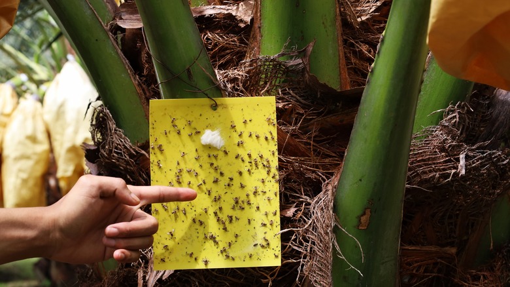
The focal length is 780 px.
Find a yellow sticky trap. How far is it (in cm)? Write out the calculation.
Position in the image: (216, 183)
Edges: (210, 99), (220, 267)
Size in pixels = sqrt((220 - 210)^2 + (267 - 99)^2) = 168 px
Real size: about 20.4 cm
Distance = focal length * real size / size in pixels = 780 * 20.4 / 168 = 94.7 cm
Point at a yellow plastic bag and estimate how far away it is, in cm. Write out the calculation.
Position in the image: (68, 121)
Edges: (66, 193), (71, 61)
Size in pixels = sqrt((71 - 66)^2 + (193 - 61)^2) = 132 px
Real size: about 32.6 cm
Distance = focal length * real size / size in pixels = 780 * 32.6 / 132 = 192.6 cm
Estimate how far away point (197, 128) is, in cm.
94.9
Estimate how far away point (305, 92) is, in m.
1.00
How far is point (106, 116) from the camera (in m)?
1.02
